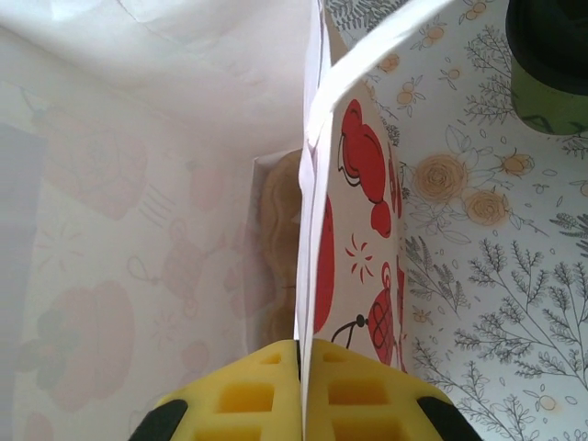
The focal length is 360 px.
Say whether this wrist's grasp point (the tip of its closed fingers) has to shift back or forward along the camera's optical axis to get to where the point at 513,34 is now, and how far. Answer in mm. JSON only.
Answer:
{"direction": "forward", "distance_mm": 88}

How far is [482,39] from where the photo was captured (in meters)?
0.290

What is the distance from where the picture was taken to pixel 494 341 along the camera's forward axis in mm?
258

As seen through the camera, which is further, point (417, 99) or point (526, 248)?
point (417, 99)

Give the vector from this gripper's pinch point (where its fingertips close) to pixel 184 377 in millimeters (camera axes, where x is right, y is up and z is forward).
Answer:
(-80, -74, 157)

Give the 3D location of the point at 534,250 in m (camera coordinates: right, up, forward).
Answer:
(0.171, -0.022, 0.255)

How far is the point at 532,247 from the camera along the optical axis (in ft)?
0.840

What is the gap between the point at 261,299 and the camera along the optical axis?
1.000ft

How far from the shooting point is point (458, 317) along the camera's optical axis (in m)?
0.269

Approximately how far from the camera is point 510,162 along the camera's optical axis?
10.60 inches

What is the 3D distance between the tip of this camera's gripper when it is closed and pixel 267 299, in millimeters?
216

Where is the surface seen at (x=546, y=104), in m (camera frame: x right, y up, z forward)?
(0.143, 0.067, 0.203)

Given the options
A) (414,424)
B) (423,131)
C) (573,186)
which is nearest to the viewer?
(414,424)

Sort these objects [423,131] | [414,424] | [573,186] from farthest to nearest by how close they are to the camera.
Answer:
[423,131], [573,186], [414,424]

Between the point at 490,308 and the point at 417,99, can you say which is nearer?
the point at 490,308

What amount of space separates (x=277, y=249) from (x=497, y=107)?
0.685 feet

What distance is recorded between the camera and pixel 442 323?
27.3 cm

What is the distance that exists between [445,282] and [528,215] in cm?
7.7

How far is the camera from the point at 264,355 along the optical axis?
0.080 metres

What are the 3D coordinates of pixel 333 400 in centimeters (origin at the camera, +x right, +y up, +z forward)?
(0.7, -3.5, 7.0)

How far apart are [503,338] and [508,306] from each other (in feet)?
0.077

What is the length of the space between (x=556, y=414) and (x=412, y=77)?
27.4cm

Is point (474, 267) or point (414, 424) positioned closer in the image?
point (414, 424)

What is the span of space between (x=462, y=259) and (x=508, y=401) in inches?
4.03

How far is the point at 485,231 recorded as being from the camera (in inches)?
10.63

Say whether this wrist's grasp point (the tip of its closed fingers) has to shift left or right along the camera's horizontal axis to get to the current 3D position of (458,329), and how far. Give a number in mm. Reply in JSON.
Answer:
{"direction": "right", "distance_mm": 121}

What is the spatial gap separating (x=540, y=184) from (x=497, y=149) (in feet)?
0.130
